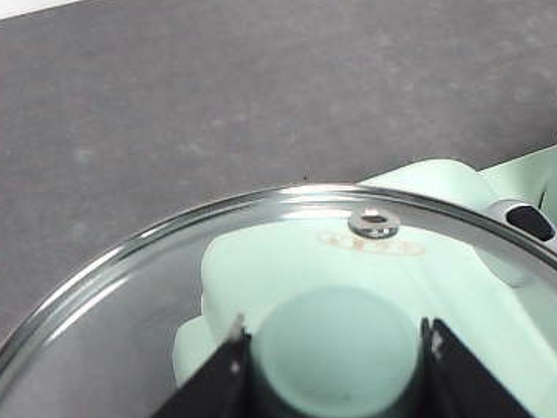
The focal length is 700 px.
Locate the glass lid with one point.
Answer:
(344, 381)

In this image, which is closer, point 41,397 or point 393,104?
point 41,397

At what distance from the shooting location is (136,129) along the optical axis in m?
0.550

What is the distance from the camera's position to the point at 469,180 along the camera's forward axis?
1.252ft

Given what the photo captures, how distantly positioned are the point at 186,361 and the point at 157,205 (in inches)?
13.10

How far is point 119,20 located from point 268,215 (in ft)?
1.642

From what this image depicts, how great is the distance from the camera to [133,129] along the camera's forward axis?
1.805 ft

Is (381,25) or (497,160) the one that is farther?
(381,25)

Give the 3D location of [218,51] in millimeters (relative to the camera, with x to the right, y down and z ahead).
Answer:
(-51, -136, 607)

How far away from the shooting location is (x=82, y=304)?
0.572ft

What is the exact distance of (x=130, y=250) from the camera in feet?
0.598

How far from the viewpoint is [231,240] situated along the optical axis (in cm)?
18.8

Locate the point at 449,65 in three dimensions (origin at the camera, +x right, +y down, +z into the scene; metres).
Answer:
(0.144, -0.121, 0.579)

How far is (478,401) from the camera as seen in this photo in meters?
0.090

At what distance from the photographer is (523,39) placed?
59.7cm

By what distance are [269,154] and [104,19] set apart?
23.1 centimetres

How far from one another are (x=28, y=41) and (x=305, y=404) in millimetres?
593

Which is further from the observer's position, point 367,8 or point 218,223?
point 367,8
